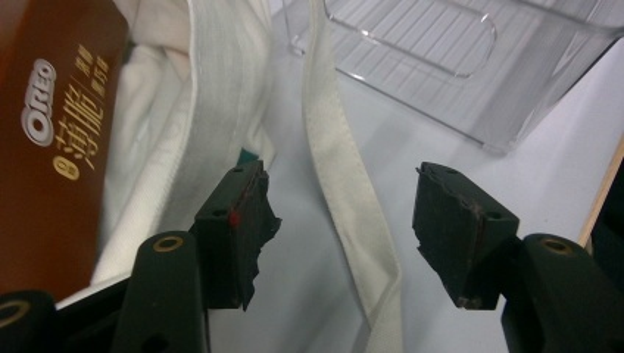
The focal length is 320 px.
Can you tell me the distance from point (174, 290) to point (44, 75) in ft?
0.45

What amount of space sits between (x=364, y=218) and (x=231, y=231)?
0.09 m

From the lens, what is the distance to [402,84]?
193 mm

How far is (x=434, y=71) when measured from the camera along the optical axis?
0.20m

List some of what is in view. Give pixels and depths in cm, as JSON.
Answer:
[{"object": "bin", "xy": [471, 66], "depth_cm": 19.5}, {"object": "box", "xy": [50, 138], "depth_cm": 13.0}]

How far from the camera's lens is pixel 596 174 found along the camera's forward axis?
0.522ft

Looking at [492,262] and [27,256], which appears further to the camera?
[27,256]

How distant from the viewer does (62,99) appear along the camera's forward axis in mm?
141

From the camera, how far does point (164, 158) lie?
4.96 inches

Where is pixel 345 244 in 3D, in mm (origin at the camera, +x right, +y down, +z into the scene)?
(15, 32, 148)

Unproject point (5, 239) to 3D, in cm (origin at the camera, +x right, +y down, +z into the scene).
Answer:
(-10.2, 2.1, 10.6)

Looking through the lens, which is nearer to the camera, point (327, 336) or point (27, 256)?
point (27, 256)

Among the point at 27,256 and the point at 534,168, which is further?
the point at 534,168

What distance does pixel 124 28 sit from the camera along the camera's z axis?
20.7 cm

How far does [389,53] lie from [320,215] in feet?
0.39

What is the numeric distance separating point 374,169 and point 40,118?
15.0 cm

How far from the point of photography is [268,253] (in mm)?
155

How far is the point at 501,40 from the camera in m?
0.20
